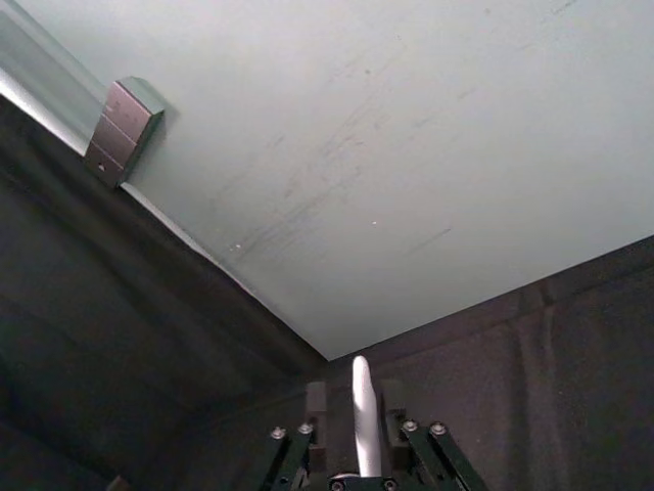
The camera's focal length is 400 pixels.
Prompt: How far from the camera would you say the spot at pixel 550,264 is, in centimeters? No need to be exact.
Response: 71 cm

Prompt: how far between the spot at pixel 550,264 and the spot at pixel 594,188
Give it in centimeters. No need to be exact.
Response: 16 cm

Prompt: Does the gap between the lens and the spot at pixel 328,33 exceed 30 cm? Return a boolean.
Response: true

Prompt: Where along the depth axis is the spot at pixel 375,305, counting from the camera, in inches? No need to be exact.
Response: 36 in

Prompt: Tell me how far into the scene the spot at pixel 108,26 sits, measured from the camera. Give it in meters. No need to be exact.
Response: 0.72 m

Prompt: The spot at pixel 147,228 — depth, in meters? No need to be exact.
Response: 0.95 m

